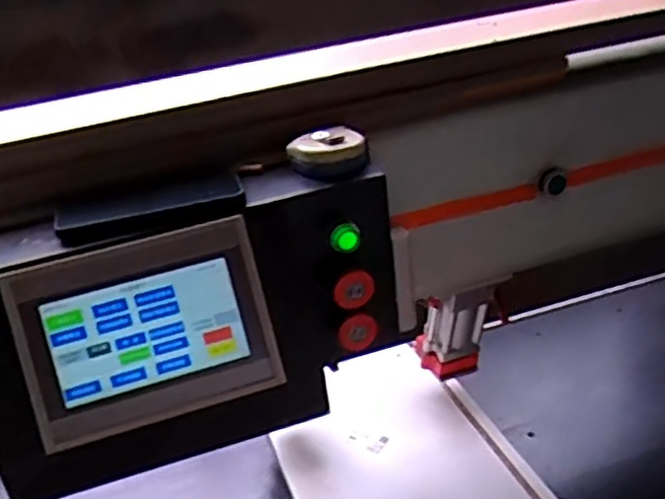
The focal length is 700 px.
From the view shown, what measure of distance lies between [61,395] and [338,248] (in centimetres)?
26.9

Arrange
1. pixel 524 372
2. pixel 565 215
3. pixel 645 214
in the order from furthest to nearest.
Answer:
pixel 524 372 > pixel 645 214 > pixel 565 215

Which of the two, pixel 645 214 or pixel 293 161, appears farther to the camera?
pixel 645 214

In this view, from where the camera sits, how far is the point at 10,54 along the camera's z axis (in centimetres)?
190.4

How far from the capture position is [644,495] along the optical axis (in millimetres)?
1338

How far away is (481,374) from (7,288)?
88.8cm

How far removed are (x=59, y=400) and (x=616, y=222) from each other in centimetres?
81.4

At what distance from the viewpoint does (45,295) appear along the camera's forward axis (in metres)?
0.564

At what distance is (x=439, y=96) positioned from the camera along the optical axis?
3.670 ft

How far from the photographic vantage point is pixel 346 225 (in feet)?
2.088

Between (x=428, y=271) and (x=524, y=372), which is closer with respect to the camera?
(x=428, y=271)

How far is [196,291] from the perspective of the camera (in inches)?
23.23

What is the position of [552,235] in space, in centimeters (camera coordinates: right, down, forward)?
(29.0, -1.8, 93.7)

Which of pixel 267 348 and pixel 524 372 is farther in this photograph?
pixel 524 372

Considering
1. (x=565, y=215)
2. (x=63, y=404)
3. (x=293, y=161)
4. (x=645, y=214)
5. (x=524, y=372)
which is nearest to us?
(x=63, y=404)

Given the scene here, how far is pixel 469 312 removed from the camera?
94.8 cm

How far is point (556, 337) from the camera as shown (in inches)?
50.33

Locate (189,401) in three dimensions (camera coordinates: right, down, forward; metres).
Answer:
(-0.123, 0.129, 0.588)

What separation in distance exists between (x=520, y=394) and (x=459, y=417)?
268 millimetres

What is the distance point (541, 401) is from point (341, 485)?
1.712 feet

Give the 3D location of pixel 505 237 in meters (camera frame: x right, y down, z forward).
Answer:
(0.223, -0.015, 0.914)

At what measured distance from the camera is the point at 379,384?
1088 mm

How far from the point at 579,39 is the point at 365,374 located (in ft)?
1.947
